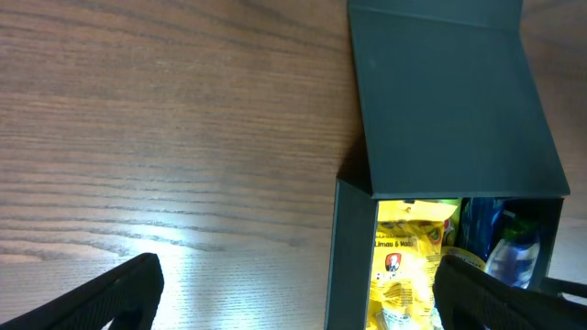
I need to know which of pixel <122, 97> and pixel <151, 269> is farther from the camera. pixel <122, 97>
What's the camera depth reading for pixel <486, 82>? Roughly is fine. about 0.29 meters
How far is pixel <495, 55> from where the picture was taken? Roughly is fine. about 0.30 meters
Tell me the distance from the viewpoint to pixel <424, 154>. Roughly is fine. about 0.25 meters
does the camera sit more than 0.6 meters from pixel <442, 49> no
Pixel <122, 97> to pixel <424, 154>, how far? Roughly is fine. about 0.26 meters
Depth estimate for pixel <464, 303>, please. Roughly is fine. about 0.08 meters
